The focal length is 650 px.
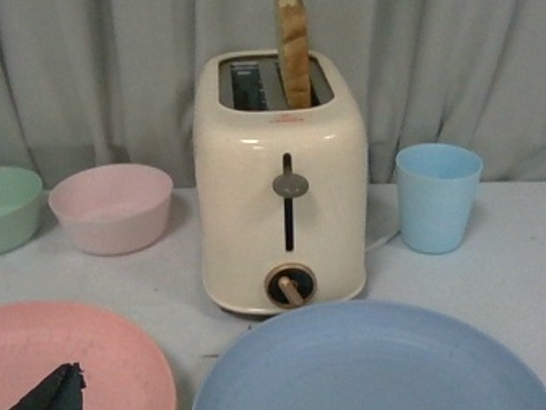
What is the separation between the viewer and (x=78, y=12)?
599 mm

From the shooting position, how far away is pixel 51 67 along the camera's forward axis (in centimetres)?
64.8

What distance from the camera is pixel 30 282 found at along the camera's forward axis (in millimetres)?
585

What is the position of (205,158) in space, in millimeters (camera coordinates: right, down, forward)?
(-49, -33, 470)

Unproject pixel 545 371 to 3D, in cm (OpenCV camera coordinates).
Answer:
(19.8, 12.2, 46.8)

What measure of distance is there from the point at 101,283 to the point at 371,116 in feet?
1.038

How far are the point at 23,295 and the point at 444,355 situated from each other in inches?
14.21

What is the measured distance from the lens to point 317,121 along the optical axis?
461 mm

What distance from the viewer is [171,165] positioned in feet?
2.292

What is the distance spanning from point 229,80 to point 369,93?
17.0cm

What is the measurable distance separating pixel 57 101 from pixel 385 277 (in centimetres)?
37.6

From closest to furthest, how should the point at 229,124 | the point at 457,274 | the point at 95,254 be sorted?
the point at 229,124, the point at 457,274, the point at 95,254

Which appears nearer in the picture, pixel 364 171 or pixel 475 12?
pixel 364 171

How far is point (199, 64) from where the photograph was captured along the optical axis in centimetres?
62.5

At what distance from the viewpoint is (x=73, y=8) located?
59.6 centimetres

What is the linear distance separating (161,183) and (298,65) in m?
0.233

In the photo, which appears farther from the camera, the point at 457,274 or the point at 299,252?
the point at 457,274

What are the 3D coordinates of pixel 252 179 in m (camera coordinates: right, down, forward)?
(-0.014, -0.018, 0.458)

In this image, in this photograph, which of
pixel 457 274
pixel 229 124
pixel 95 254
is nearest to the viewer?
pixel 229 124

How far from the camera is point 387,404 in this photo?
0.436 meters

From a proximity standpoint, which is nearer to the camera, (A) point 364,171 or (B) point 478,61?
(A) point 364,171

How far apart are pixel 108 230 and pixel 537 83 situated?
44.6 cm

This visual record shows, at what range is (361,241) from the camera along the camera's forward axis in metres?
0.512
